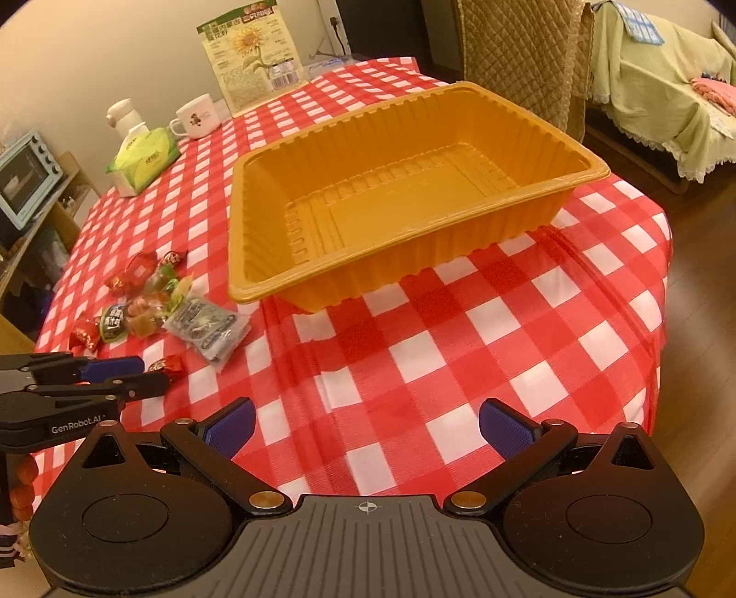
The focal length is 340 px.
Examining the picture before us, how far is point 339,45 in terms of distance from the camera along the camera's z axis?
980 millimetres

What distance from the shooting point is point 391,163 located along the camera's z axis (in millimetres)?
348

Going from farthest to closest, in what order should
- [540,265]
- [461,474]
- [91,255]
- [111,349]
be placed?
[91,255], [111,349], [540,265], [461,474]

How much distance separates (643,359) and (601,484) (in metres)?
0.182

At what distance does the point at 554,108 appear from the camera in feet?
2.181

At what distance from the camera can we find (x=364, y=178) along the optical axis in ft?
1.129

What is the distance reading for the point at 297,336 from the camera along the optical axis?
0.792 ft

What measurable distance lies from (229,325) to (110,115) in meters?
0.706

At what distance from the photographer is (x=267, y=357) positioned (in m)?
0.242

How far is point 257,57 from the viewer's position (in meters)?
0.582

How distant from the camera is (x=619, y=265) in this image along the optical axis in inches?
8.50

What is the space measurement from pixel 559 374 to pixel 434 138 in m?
0.281

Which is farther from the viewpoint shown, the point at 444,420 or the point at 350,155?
the point at 350,155

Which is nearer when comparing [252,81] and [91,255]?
[91,255]

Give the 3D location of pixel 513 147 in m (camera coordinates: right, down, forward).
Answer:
(0.138, -0.160, 0.274)

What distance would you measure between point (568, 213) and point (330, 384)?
0.244m

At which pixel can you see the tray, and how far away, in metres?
[285, 285], 0.188 metres

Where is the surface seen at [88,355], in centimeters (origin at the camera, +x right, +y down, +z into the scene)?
(-32.3, 4.3, 30.2)
